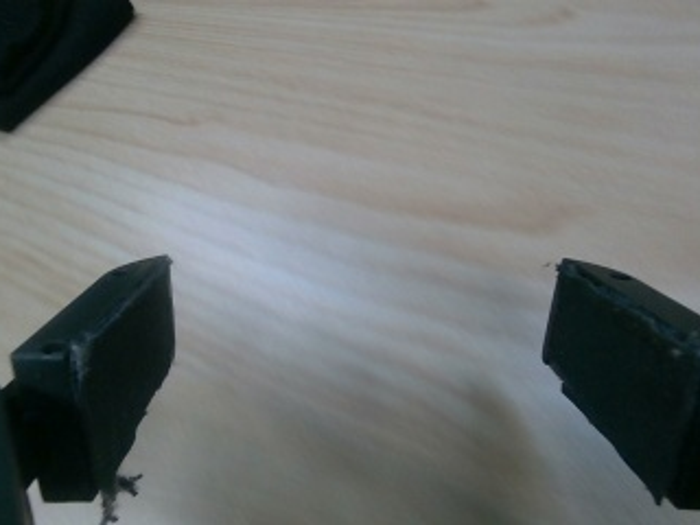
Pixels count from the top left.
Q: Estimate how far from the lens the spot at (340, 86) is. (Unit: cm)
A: 18cm
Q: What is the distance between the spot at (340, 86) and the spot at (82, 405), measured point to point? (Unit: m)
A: 0.15m
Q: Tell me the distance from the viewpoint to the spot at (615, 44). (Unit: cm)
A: 18cm
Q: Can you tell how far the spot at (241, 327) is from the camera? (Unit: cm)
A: 13cm
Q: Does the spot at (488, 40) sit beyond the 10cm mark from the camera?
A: yes
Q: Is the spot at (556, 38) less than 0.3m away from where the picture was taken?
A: yes
